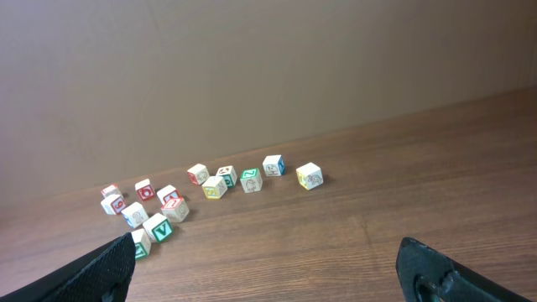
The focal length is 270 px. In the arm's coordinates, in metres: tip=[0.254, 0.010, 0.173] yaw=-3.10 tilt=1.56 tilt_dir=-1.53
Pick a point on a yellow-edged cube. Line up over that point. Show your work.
Yellow-edged cube: at (310, 175)
Going straight down, the gripper lands: below the picture
Gap right in the picture ≈ 0.030 m
Gap up in the picture ≈ 0.306 m
Picture right, in the arm's axes = (cos(yaw), sin(yaw)) = (cos(-3.10), sin(-3.10)) = (-0.999, -0.042)
Picture up, in the arm's axes = (-sin(yaw), cos(yaw)) = (0.042, -0.999)
Move = gap right × picture right + gap up × picture up = 0.030 × (-0.999, -0.042) + 0.306 × (0.042, -0.999) = (-0.017, -0.307) m
Target = tip + move = (0.254, 0.010) + (-0.017, -0.307) = (0.237, -0.297) m
Length of the move = √((-0.017)² + (-0.307)²) = 0.307 m
Lined up before the move (within 0.02 m)? 0.307 ≥ 0.02, so no
